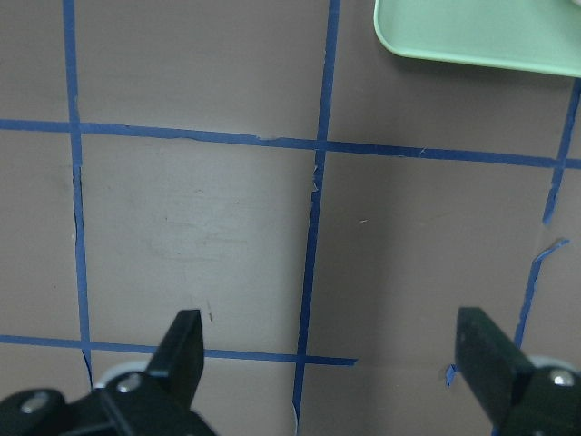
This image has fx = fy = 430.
Query: Find the depth of the spot at pixel [101, 63].
Result: 15.5 in.
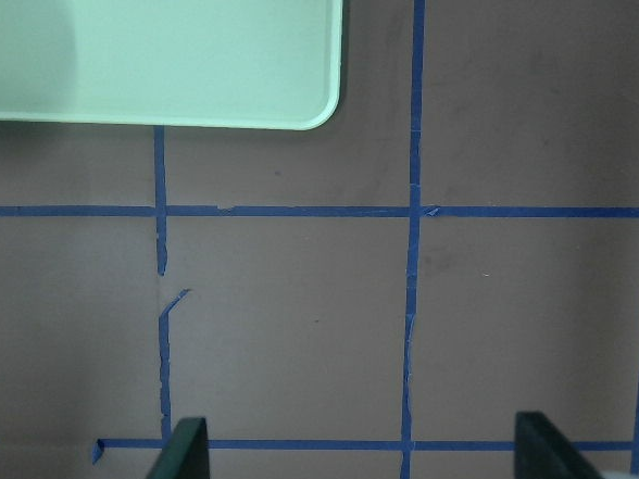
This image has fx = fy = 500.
Query: Find the depth of the spot at pixel [562, 151].
Result: 18.9 in.
